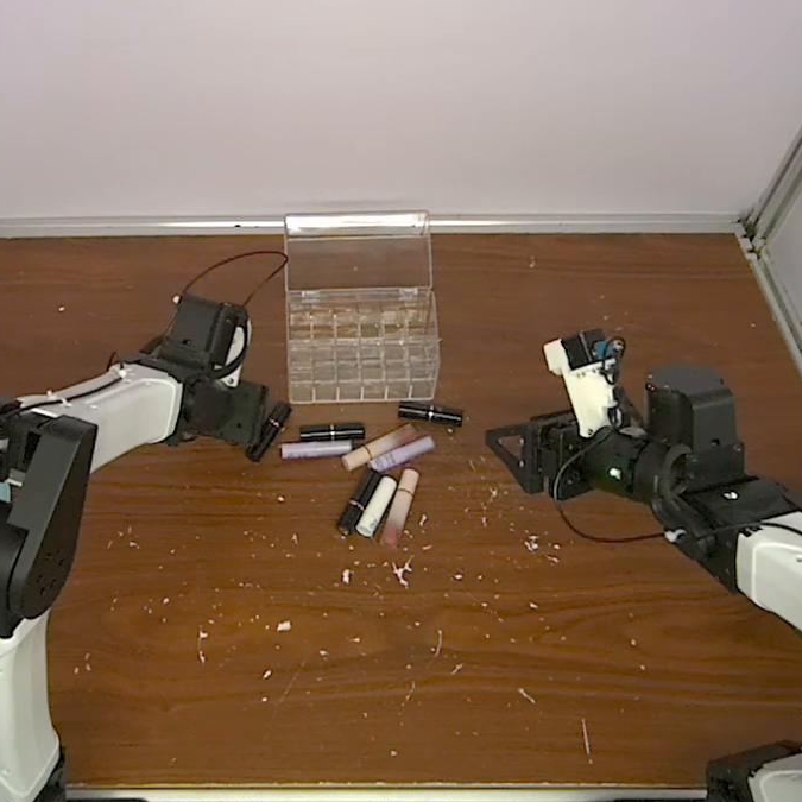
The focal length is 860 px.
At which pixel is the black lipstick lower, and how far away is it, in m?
(367, 479), 0.970 m
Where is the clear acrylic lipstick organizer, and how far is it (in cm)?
(361, 308), 108.0 cm
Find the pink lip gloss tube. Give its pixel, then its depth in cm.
(403, 503), 94.5 cm
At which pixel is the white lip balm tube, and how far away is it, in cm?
(380, 494), 95.4 cm
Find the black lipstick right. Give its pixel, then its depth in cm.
(409, 408), 103.2 cm
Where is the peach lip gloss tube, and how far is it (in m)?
(357, 458), 0.982 m
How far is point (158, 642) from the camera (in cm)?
86.8
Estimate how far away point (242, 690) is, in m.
0.837
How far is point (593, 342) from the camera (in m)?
0.763
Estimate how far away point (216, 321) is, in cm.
84.5
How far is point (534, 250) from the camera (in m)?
1.219
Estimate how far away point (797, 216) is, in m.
1.207
